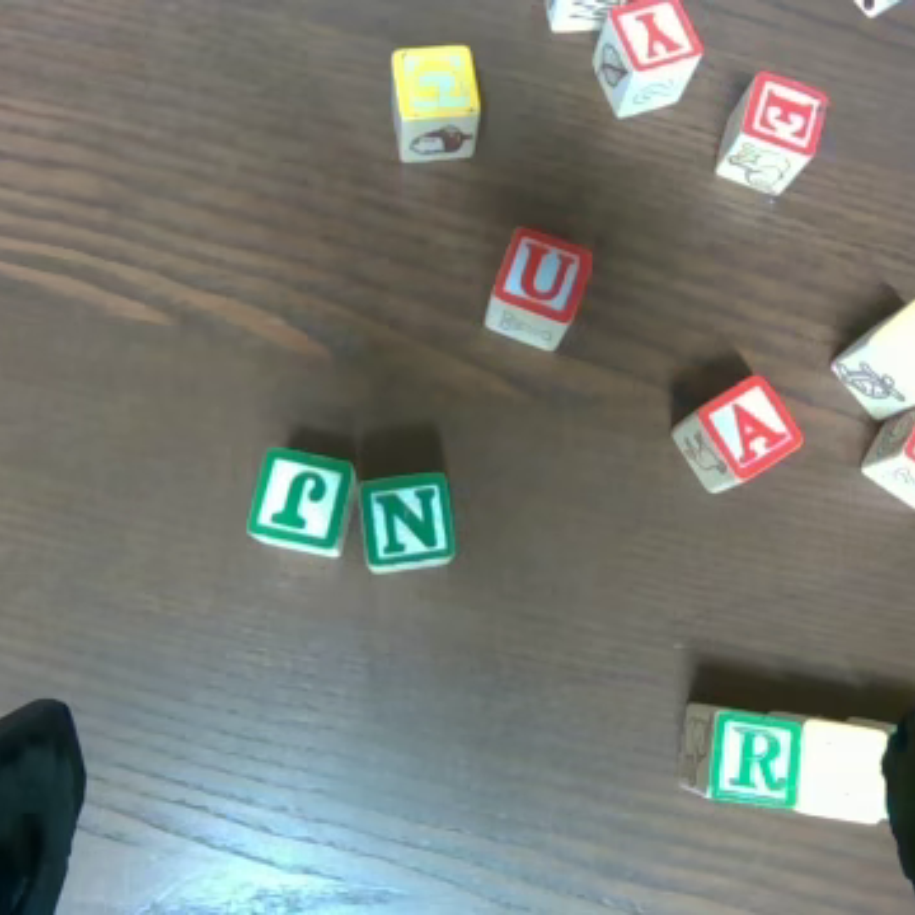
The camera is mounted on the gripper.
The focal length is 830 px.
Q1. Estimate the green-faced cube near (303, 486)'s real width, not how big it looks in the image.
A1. Roughly 0.030 meters.

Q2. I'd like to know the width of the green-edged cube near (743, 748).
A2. Roughly 0.039 meters.

